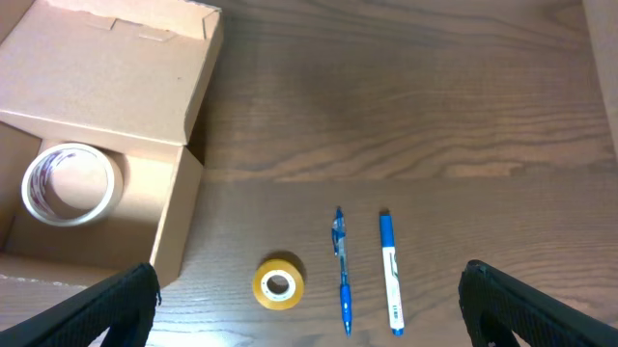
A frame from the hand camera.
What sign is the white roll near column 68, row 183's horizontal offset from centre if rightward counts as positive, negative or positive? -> negative
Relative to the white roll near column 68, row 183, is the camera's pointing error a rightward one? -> yes
